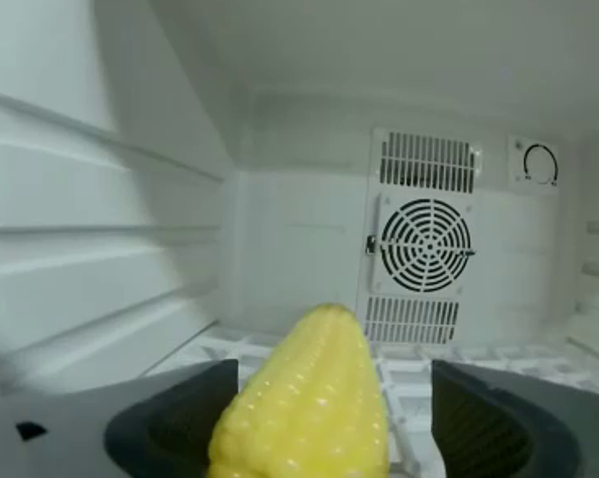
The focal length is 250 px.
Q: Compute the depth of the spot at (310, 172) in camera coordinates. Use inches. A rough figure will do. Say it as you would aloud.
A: eight inches
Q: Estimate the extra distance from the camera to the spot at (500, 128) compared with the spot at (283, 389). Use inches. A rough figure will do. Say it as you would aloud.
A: four inches
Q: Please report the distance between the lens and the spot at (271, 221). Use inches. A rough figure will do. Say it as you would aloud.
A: eight inches
